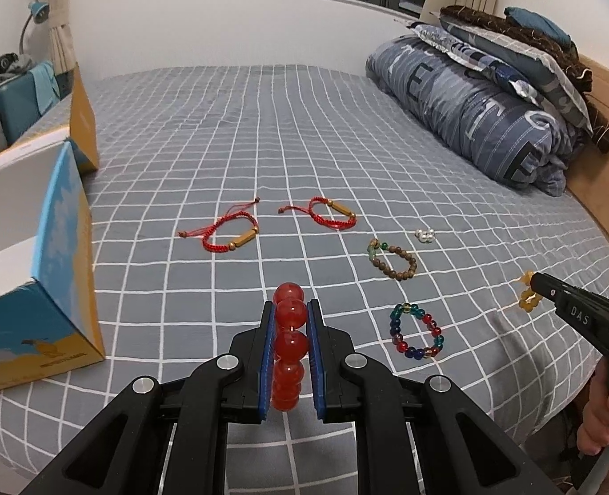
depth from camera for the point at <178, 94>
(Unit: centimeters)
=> 76.8
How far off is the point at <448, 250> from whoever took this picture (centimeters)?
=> 35.1
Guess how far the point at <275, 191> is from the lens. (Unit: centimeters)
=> 39.4
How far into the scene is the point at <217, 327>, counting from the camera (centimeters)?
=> 22.7
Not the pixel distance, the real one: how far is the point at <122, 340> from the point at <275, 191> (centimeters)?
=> 28.5
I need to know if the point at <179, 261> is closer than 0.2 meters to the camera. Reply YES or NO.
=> NO
